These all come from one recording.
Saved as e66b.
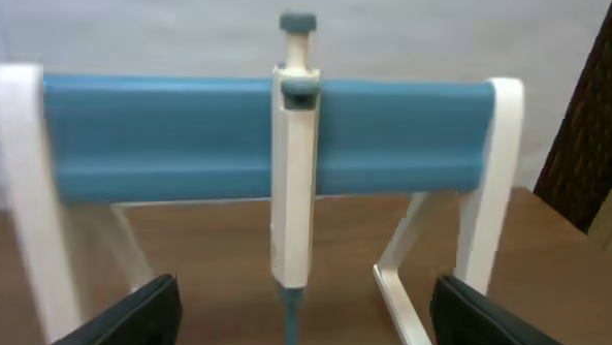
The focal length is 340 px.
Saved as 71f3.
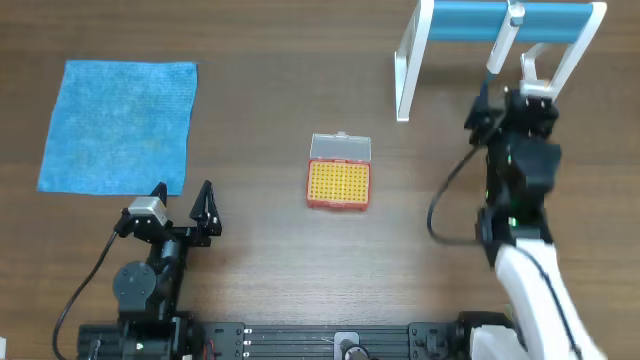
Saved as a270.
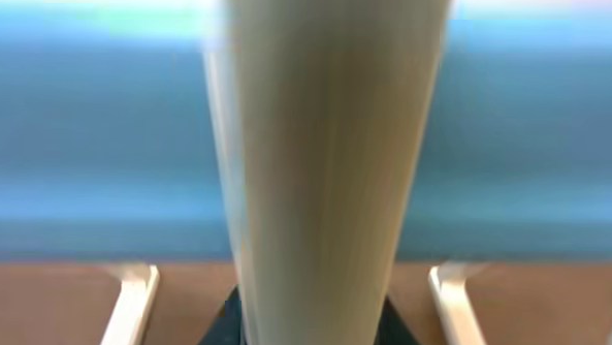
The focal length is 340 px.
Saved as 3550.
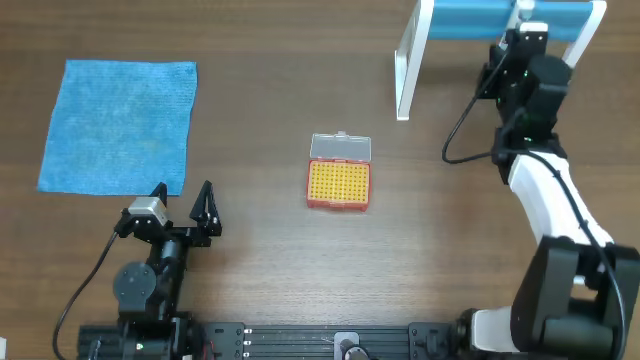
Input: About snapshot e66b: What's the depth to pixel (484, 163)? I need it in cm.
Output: Depth: 21.7 cm.
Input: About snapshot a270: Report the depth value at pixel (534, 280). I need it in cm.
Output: 32.7 cm, roughly.
